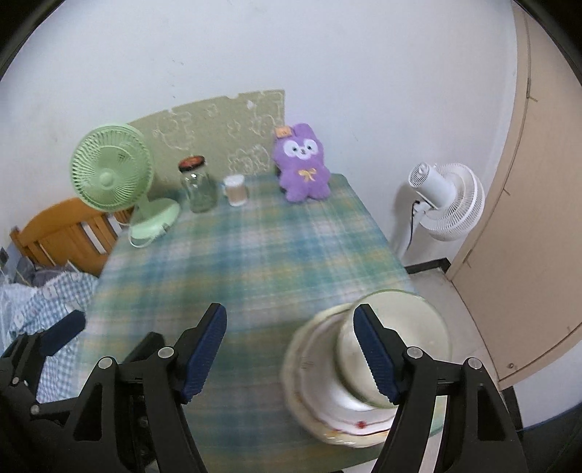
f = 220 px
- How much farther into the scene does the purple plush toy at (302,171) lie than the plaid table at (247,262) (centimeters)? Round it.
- 10 centimetres.
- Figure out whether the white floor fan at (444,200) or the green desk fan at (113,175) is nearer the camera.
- The green desk fan.
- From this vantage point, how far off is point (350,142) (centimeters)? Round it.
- 64 centimetres.
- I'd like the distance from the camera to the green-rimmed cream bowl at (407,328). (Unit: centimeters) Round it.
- 22 centimetres.
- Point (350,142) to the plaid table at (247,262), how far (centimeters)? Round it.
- 50 centimetres.
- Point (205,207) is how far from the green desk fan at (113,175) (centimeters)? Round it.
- 27 centimetres.
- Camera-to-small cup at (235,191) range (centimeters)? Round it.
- 55 centimetres.
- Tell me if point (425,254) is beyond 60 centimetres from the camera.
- Yes.
